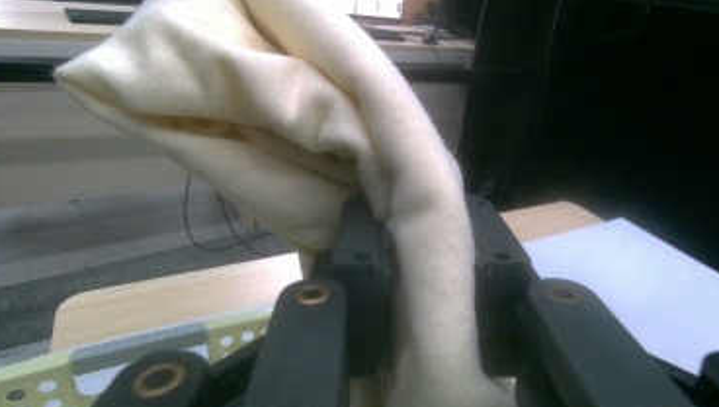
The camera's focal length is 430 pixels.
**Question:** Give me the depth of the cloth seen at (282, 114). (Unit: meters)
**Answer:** That's 0.088 m.

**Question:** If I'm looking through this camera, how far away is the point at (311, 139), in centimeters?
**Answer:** 9.0 cm from the camera.

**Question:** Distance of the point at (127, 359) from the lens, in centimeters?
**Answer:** Around 27.9 cm.

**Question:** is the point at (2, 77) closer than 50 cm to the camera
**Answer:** no

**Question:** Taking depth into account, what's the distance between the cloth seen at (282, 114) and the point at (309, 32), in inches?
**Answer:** Roughly 0.7 in.

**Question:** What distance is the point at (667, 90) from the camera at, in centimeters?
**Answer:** Roughly 115.7 cm from the viewpoint.

